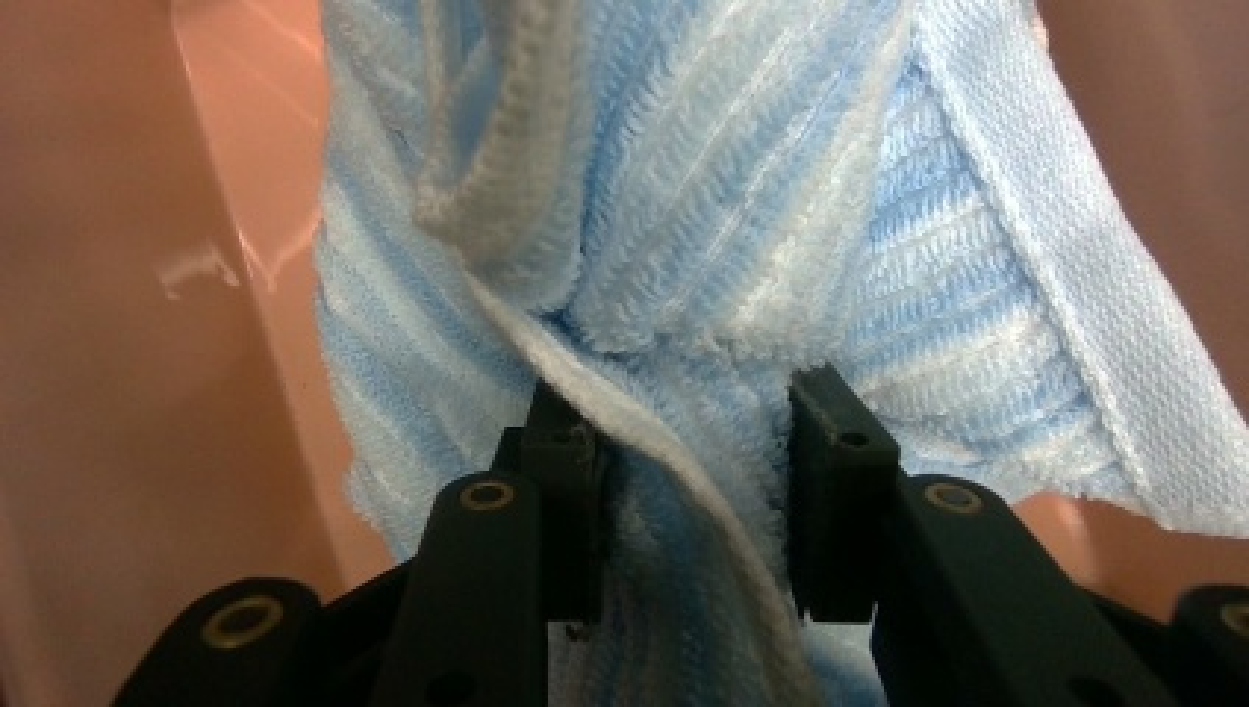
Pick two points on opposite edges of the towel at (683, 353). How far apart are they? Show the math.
Physical span ≈ 13.3 cm
Opposite edges: (325, 353), (1206, 353)
Span in the image = 1206 − 325 = 881 px
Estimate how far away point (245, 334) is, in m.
0.154
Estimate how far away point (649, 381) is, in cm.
8.8
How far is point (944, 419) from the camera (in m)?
0.093
